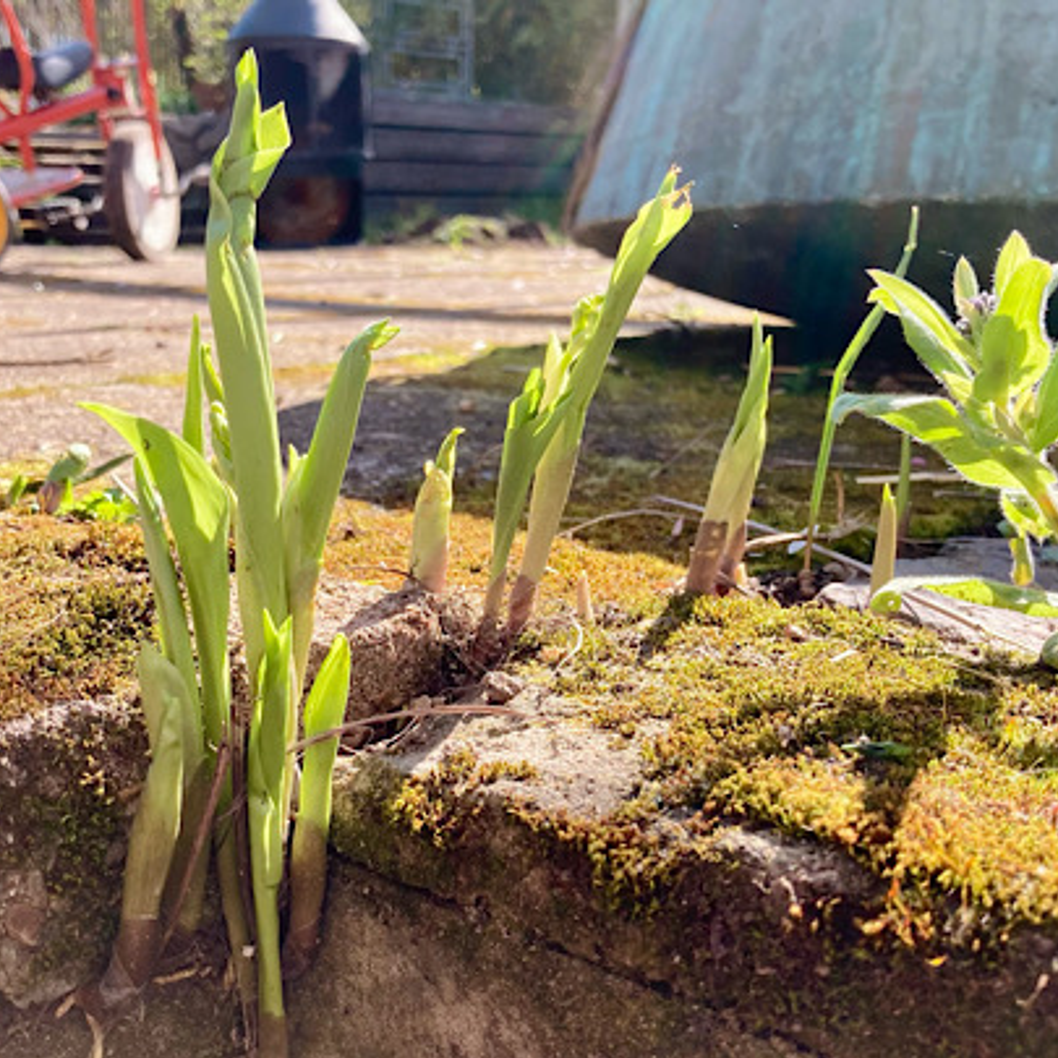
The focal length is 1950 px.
The segment joining the pointed green leaf seen at (x=194, y=544) and the plant stem seen at (x=839, y=387) has a length of 6.7 inches.
The actual length of the plant stem seen at (x=839, y=387) is close to 3.7 inches.
Seen from the camera, the plant sprout seen at (x=275, y=617) lies at a depth of 16.9 inches.
From the lens, the plant stem seen at (x=839, y=387) is about 18.9 inches away.
